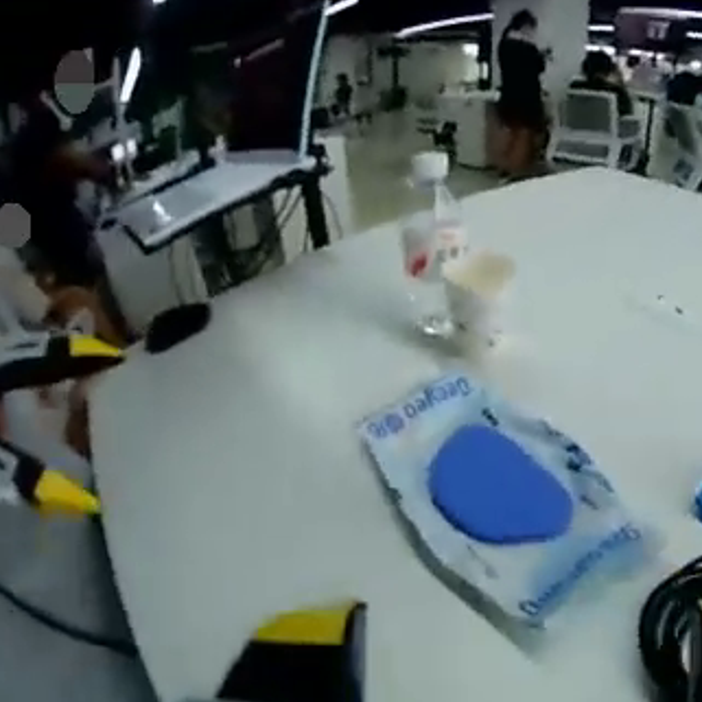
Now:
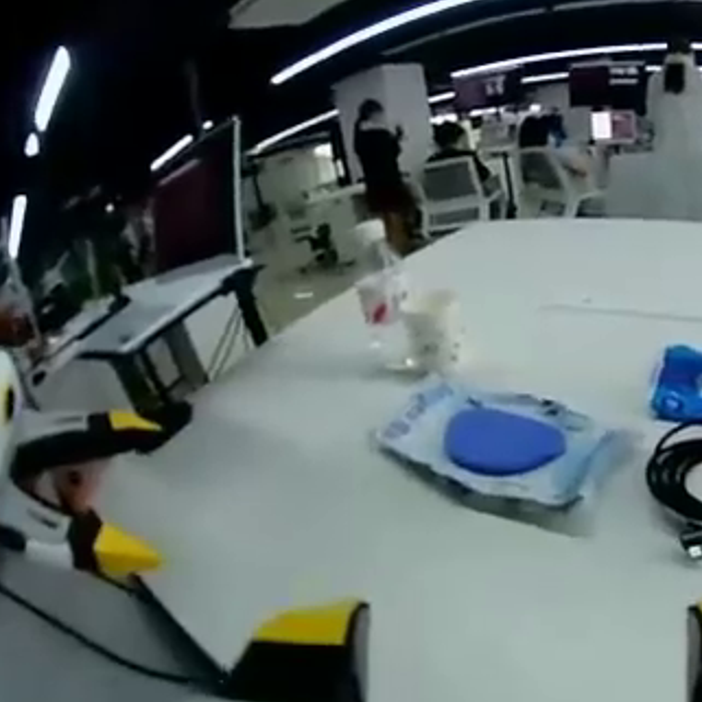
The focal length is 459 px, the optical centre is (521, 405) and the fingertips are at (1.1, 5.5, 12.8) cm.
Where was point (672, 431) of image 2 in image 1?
[701, 557]
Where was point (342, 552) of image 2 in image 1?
[276, 566]
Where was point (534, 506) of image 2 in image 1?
[495, 606]
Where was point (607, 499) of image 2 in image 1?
[588, 621]
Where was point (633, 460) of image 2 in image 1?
[640, 574]
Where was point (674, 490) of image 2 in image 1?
[662, 654]
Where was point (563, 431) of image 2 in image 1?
[574, 500]
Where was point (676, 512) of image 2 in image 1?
[653, 680]
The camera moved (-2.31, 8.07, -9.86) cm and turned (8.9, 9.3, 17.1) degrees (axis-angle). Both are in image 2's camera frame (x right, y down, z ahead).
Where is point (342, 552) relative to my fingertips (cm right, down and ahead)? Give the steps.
In image 1: (276, 566)
Lens distortion: too large to triangulate
Depth by eye ≈ 30.9 cm
Right of the camera ≈ -13.3 cm
Down from the camera ≈ 10.9 cm
From the fingertips = (right, down, depth) - fingertips = (-13.3, 10.9, 30.9) - (1.1, 5.5, 12.8) = (-14.4, 5.4, 18.1) cm
If I closed now, would that point be between the fingertips? no
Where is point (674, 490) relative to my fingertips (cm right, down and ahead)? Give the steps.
In image 1: (662, 654)
Lens distortion: too large to triangulate
Depth by eye ≈ 30.1 cm
Right of the camera ≈ 10.6 cm
Down from the camera ≈ 5.9 cm
From the fingertips = (right, down, depth) - fingertips = (10.6, 5.9, 30.1) - (1.1, 5.5, 12.8) = (9.5, 0.4, 17.3) cm
If I closed now, would that point be between the fingertips? no
